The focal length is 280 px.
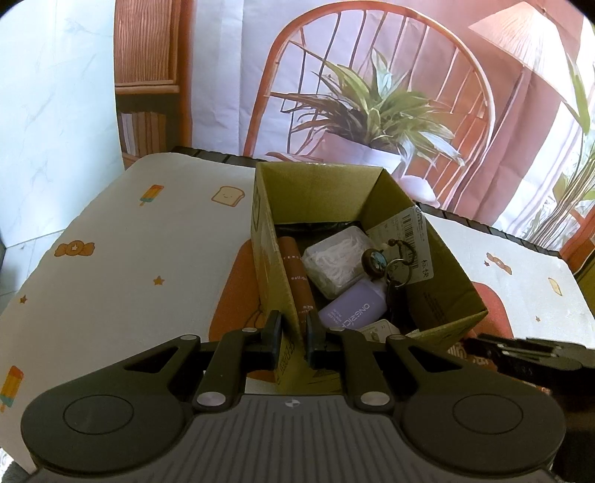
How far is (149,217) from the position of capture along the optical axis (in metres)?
0.328

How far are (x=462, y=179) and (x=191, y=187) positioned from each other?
47.4 centimetres

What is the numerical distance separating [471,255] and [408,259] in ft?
0.722

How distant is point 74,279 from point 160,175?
22.4 centimetres

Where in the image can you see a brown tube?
(297, 278)

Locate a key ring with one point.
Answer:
[382,263]

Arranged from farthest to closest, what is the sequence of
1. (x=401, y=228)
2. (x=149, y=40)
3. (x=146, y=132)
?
(x=146, y=132)
(x=149, y=40)
(x=401, y=228)

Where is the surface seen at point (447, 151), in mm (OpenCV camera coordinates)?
(270, -174, 407)

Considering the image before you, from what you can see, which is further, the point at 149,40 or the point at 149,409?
the point at 149,40

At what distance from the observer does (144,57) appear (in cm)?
36.7

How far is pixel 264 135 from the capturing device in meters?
0.468

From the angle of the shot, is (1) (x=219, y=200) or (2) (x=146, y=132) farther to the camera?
(2) (x=146, y=132)

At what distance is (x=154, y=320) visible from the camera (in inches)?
9.18

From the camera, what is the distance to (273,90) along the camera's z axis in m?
0.403

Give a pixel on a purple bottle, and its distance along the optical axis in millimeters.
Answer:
[353, 308], 231 millimeters

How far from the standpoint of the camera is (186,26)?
32.5 centimetres

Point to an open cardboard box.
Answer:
[323,185]

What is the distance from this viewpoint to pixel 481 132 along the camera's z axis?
0.363 metres

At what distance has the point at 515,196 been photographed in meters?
0.420

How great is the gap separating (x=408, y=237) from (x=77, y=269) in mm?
368

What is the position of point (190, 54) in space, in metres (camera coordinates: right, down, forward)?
(-0.176, -0.337, 0.363)
